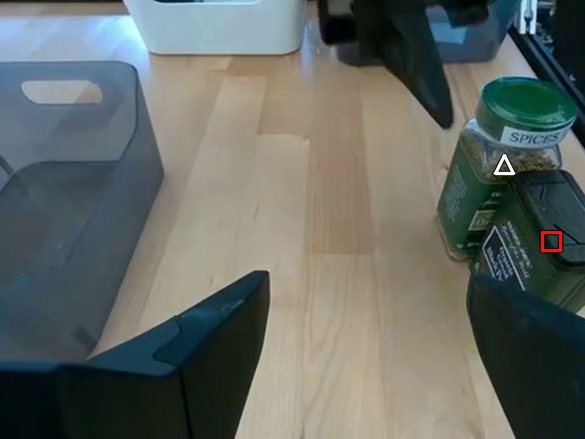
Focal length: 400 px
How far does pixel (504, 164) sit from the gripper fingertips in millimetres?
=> It measures 129 mm.
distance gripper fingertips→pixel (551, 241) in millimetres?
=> roughly 108 mm
